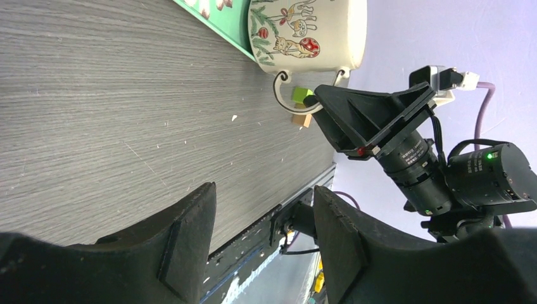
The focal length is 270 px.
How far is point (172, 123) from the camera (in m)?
0.26
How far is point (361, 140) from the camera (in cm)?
28.1
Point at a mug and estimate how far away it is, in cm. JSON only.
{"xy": [306, 31], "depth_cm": 27.5}
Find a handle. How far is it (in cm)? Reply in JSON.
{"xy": [282, 78], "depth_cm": 34.1}
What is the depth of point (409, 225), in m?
0.79
